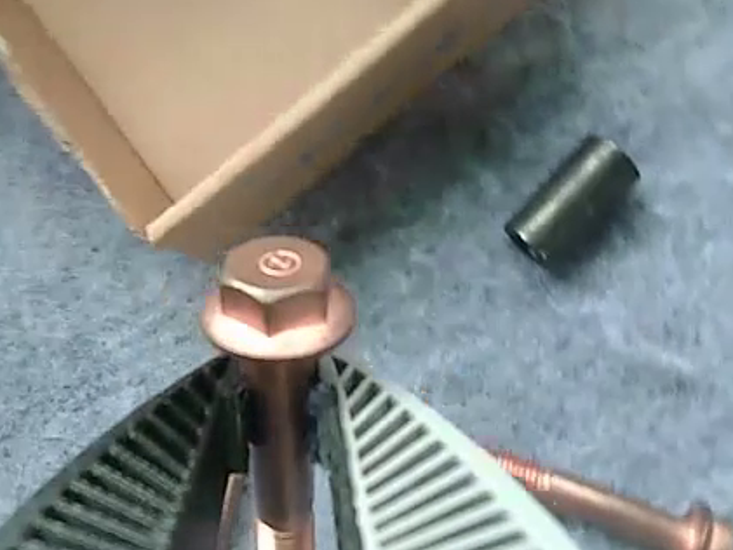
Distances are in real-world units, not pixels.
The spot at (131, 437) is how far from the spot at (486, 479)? Straight line: 4.6 cm.
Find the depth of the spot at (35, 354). The camera is 24.3 cm from the spot at (35, 354).
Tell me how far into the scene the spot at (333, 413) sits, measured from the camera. Estimated at 11.4 cm.
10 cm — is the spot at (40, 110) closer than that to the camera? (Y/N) N
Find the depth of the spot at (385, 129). I'd say 23.3 cm.
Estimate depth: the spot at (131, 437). The camera is 10.4 cm from the spot at (131, 437).
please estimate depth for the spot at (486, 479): Maybe 9.9 cm.
